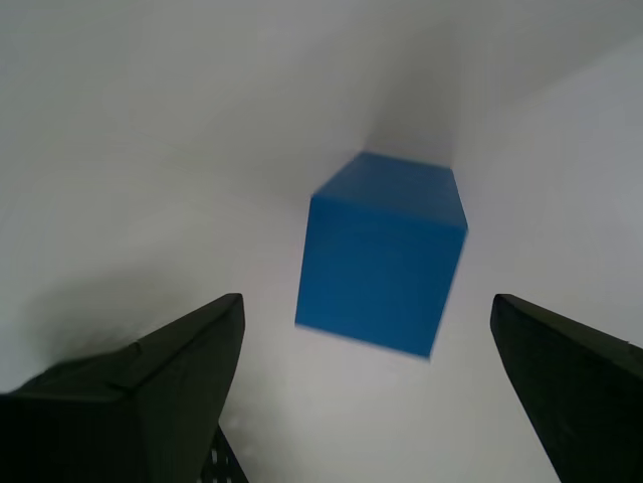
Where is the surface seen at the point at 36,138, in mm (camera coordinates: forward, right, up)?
(256, -187, 67)

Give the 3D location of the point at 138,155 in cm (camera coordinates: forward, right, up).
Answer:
(24.5, -11.5, 5.3)

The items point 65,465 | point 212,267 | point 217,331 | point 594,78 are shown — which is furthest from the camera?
point 212,267

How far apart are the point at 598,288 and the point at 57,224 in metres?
0.34

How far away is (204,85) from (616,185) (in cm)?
22.8

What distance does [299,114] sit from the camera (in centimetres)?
22.0

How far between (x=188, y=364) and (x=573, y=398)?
0.238 ft

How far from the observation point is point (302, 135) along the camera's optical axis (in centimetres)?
22.3

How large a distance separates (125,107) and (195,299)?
0.13m

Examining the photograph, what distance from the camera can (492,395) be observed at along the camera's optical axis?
0.800ft

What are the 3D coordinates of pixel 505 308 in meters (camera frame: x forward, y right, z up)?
(0.096, 0.045, -0.017)

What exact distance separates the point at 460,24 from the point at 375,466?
279 mm

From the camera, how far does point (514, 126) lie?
202mm

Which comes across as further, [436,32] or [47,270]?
[47,270]

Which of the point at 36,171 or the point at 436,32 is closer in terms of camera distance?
the point at 436,32

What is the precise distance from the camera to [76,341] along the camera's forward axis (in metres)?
0.30

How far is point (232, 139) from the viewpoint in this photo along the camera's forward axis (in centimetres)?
23.1

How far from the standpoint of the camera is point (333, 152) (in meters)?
0.22

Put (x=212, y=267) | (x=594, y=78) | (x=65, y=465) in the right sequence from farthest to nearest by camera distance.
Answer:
(x=212, y=267)
(x=594, y=78)
(x=65, y=465)

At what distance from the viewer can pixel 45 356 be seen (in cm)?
30.7

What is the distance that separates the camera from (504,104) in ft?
0.66

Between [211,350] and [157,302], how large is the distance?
0.21 meters

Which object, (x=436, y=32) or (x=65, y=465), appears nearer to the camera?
(x=65, y=465)
